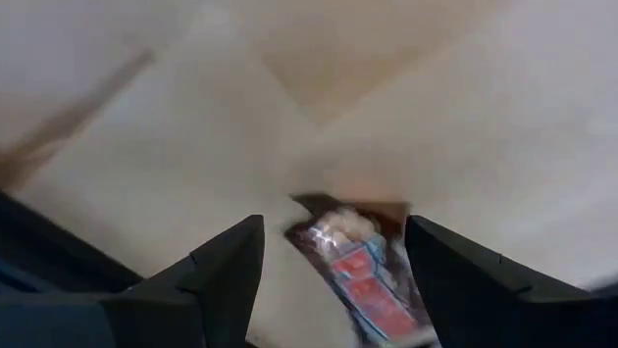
### Ranking the surface at (112, 54) and the surface at (512, 253) by distance from the camera, which comes out farther?
surface at (512, 253)

### What's the range from the camera to the brown candy bar near (362, 276) (mm)? Number only.
129

### what depth is the surface at (13, 178) at
(in mm) Number only.
124

### Is the surface at (404, 216) out past 55 mm from the camera?
yes

### Taking depth into account, what's the distance between the brown candy bar near (362, 276) and the surface at (13, 178) (mm)? Number only.
144

